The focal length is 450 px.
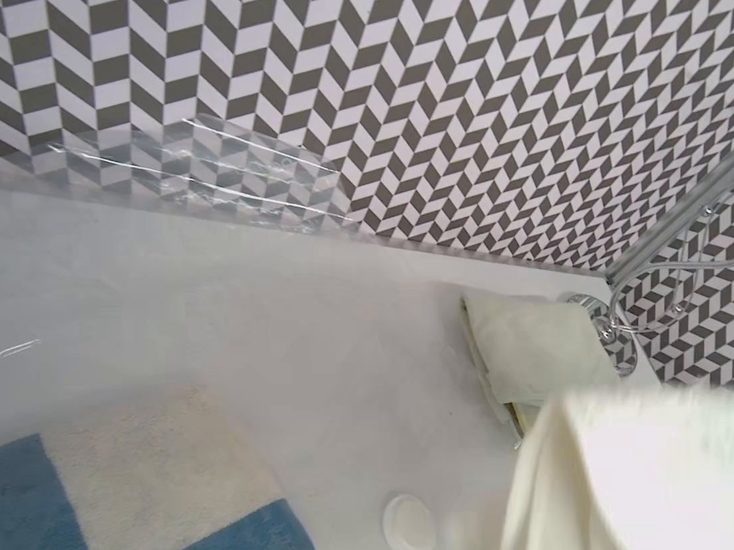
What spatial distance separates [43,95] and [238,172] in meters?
0.173

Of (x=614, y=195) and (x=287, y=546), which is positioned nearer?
(x=287, y=546)

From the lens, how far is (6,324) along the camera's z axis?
37.1cm

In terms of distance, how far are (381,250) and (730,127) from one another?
1.833ft

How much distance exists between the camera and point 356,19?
0.439 metres

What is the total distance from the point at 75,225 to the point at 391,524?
1.303 ft

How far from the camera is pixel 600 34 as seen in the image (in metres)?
0.502

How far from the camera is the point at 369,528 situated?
374mm

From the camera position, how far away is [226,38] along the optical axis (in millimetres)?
426

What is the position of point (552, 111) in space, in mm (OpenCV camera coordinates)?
(233, -188, 570)

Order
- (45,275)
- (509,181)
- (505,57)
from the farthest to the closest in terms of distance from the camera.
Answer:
1. (509,181)
2. (505,57)
3. (45,275)

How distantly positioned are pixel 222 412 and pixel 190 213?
0.759 feet

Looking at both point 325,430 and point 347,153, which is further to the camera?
point 347,153

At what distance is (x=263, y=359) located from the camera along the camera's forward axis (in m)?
0.440

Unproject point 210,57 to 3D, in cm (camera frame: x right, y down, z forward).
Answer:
(-13.8, -17.9, 43.4)

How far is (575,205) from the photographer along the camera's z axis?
726mm

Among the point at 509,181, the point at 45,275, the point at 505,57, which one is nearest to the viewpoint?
the point at 45,275

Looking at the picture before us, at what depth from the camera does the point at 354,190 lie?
583 mm

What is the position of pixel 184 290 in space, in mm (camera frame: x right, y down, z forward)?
(-177, 18, 454)

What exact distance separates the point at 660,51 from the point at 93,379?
675mm

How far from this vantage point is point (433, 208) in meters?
0.647

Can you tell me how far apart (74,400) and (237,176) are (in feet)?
0.881

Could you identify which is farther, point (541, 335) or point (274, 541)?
point (541, 335)
